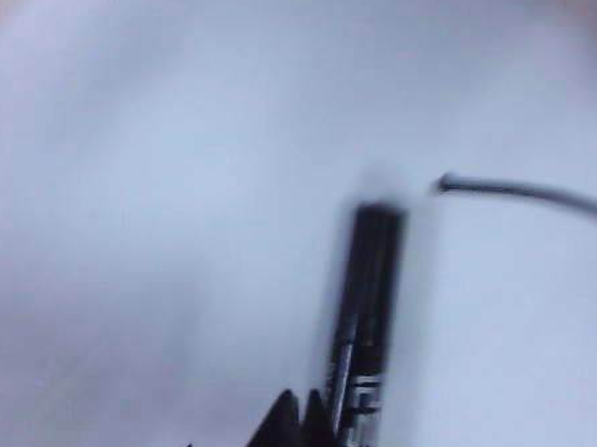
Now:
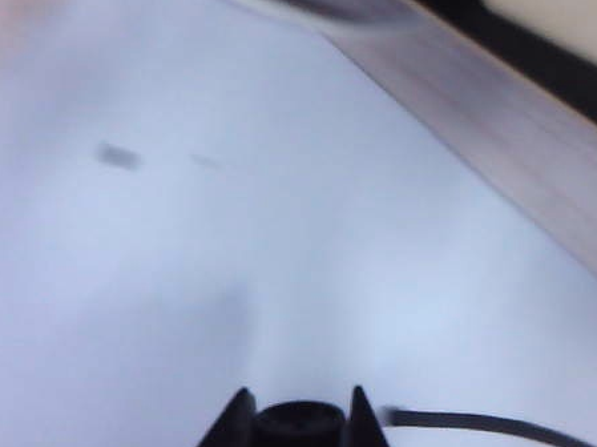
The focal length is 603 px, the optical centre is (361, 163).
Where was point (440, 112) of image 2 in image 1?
out of view
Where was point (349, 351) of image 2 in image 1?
[400, 135]
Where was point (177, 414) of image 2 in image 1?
[255, 180]
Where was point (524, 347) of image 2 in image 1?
[551, 135]
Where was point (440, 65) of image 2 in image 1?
out of view
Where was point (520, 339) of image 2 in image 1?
[548, 129]
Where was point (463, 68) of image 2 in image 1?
out of view
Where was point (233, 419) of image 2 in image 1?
on the gripper
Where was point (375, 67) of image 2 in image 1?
out of view
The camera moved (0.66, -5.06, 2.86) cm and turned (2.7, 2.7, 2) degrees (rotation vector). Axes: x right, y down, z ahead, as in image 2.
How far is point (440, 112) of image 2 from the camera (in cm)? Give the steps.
Same point in image 1: out of view, so can't triangulate
Depth ≈ 16.6 cm
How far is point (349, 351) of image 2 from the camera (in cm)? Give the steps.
Same point in image 1: (400, 135)
Lens distortion: small
With the camera's turn undone = (400, 135) rotated by (-2.7, -2.7, -2) degrees = (371, 163)
Shift in y = 163 - 351 = -188 px
Pixels from centre = 163 - 163 = 0 px
Depth = (focal length · move down - pixels from centre · move ahead) / shift = (603 · (-5.06) - 0 · 2.86) / (-188) = (-3051.18 - 0) / (-188) = -3051.18 / (-188) = 16.2 cm
